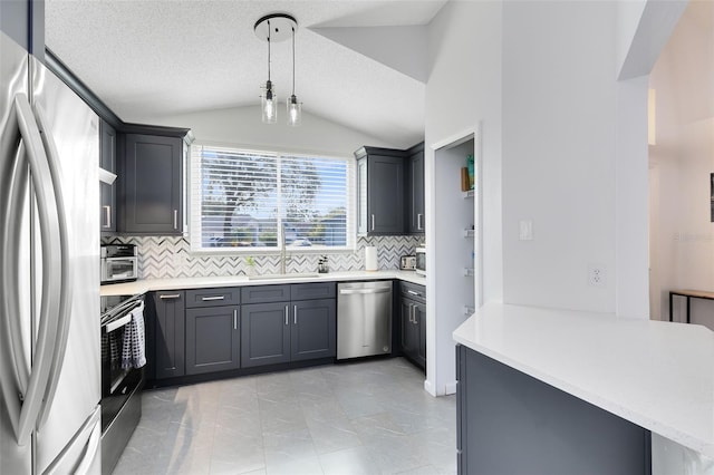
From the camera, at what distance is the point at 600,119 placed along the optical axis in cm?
188

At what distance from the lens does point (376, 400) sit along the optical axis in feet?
9.66

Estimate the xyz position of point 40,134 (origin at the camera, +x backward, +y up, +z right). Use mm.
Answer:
(-839, 240, -735)

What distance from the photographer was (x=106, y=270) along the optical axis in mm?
3105

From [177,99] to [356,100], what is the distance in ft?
5.69

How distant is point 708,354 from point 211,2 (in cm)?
301

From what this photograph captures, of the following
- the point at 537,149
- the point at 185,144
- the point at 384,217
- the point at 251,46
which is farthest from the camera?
the point at 384,217

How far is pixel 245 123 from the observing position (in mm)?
4141

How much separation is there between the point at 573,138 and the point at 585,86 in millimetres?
273

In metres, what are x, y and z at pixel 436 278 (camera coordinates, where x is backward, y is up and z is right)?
(-3.06, -0.34, 0.68)

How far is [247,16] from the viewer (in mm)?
2473

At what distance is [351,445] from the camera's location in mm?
2320

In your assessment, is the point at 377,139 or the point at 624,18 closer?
the point at 624,18

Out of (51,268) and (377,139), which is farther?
(377,139)

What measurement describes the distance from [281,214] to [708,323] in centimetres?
424

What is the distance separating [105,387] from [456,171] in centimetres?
286

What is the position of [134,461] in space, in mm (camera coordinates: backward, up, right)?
(-2170, -1344, -1337)

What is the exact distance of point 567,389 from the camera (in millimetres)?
1030

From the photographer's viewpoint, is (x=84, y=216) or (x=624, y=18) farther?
(x=624, y=18)

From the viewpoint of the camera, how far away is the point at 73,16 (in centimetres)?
212

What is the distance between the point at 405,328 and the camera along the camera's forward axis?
387 centimetres

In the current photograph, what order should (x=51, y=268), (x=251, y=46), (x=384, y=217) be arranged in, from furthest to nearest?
1. (x=384, y=217)
2. (x=251, y=46)
3. (x=51, y=268)

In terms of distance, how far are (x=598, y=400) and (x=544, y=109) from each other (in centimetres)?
169
